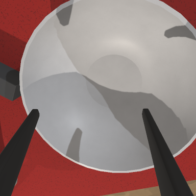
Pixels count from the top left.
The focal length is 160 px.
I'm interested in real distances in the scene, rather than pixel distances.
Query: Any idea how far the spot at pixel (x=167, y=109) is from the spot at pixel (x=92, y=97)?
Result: 3.8 inches
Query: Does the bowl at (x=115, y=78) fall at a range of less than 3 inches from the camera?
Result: nope
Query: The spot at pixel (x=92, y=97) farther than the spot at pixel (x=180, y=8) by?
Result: 2.1 inches
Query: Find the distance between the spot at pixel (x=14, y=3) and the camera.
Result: 7.6 inches
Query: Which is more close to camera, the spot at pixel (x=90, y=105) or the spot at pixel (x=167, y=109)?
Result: the spot at pixel (x=167, y=109)
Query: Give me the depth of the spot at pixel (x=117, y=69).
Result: 7.8 inches
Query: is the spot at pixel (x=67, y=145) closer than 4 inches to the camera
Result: nope
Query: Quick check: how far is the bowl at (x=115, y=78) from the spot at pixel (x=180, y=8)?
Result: 4.0 inches
